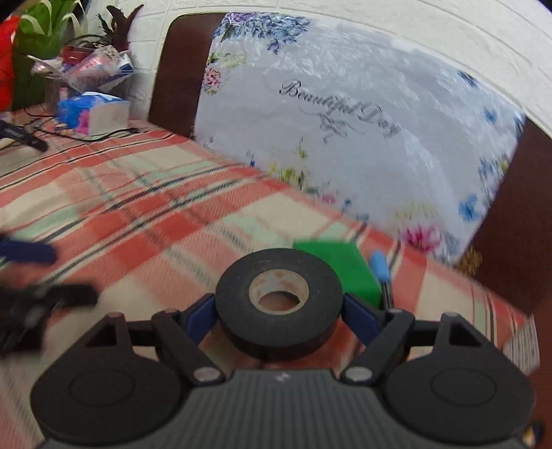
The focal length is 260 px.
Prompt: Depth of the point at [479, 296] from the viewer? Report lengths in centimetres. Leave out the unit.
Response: 24.2

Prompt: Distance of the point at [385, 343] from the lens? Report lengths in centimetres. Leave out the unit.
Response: 6.9

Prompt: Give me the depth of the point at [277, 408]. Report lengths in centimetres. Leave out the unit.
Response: 4.5

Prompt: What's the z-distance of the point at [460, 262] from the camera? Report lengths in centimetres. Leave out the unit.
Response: 28.6

